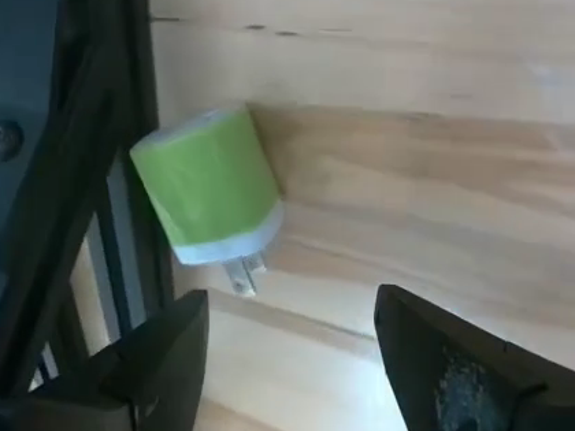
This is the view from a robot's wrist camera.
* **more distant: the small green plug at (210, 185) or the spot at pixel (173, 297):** spot at pixel (173, 297)
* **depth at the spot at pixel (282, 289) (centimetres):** 16.8
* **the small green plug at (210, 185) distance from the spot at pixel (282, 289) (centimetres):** 6.4
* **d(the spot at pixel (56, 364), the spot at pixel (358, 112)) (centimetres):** 20.3
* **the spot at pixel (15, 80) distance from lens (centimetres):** 11.0
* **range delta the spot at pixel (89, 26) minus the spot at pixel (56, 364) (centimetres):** -10.7
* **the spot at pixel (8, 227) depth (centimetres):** 10.5
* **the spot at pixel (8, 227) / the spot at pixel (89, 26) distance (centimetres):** 5.7
